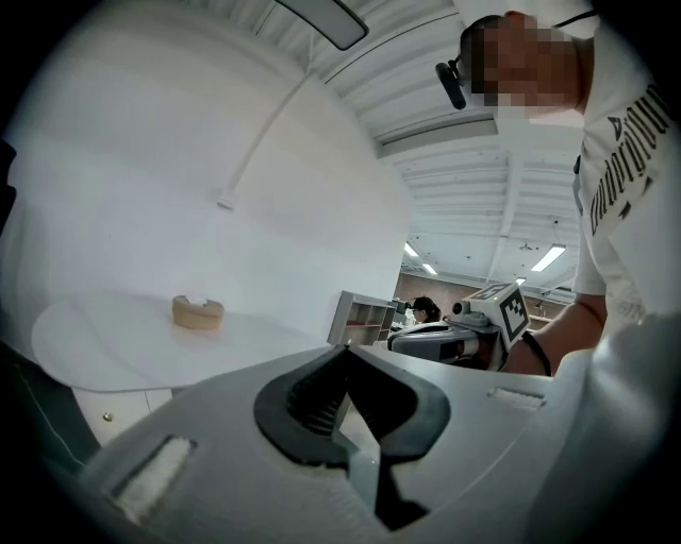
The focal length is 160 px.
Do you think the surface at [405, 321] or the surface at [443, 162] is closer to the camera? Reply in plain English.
For the surface at [405, 321] versus the surface at [443, 162], closer to the camera is the surface at [443, 162].
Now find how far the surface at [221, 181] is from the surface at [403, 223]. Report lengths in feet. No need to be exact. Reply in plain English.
The straight-line distance between the surface at [403, 223] and the surface at [221, 181] is 7 ft.
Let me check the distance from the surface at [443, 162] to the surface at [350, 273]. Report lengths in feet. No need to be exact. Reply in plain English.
The actual distance between the surface at [443, 162] and the surface at [350, 273] is close to 5 ft.
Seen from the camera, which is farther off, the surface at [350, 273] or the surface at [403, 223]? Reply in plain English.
Seen from the camera, of the surface at [350, 273] and the surface at [403, 223] the further one is the surface at [403, 223].
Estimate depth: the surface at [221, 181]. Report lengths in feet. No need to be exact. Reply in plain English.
The camera depth at the surface at [221, 181] is 2 ft.
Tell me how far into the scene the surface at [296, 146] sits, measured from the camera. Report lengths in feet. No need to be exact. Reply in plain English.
The image puts the surface at [296, 146] at a depth of 3 ft.
